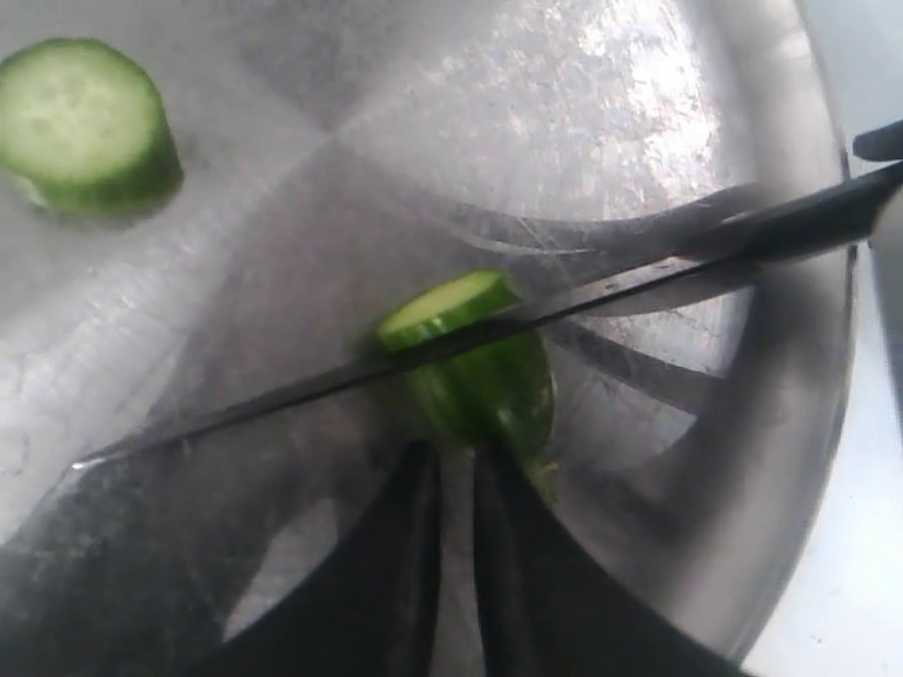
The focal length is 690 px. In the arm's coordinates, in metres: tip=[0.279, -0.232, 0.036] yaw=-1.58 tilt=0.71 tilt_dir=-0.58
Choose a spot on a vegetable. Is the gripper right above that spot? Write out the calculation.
Vegetable: pixel (487, 382)
Where the gripper would land: (445, 491)
Offset right in the picture ≈ 0.002 m
Offset up in the picture ≈ 0.018 m
Picture right, in the arm's axes = (cos(yaw), sin(yaw)) = (cos(-1.58), sin(-1.58)) = (-0.009, -1.000)
Picture up, in the arm's axes = (-sin(yaw), cos(yaw)) = (1.000, -0.009)
Move = offset right × picture right + offset up × picture up = 0.002 × (-0.009, -1.000) + 0.018 × (1.000, -0.009) = (0.018, -0.002) m
Goal = tip + move = (0.279, -0.232) + (0.018, -0.002) = (0.297, -0.234) m
Length of the move = √(0.018² + (-0.002)²) = 0.018 m
Lined up (within 0.02 m)? 0.018 < 0.02, so yes
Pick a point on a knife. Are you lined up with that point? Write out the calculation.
Knife: pixel (423, 354)
Where the gripper would land: (445, 491)
Offset right in the picture ≈ -0.008 m
Offset up in the picture ≈ 0.023 m
Picture right, in the arm's axes = (cos(yaw), sin(yaw)) = (cos(-1.58), sin(-1.58)) = (-0.009, -1.000)
Picture up, in the arm's axes = (-sin(yaw), cos(yaw)) = (1.000, -0.009)
Move = offset right × picture right + offset up × picture up = -0.008 × (-0.009, -1.000) + 0.023 × (1.000, -0.009) = (0.023, 0.008) m
Goal = tip + move = (0.279, -0.232) + (0.023, 0.008) = (0.302, -0.224) m
Length of the move = √(0.023² + 0.008²) = 0.024 m
Lined up (within 0.02 m)? 0.024 ≥ 0.02, so no
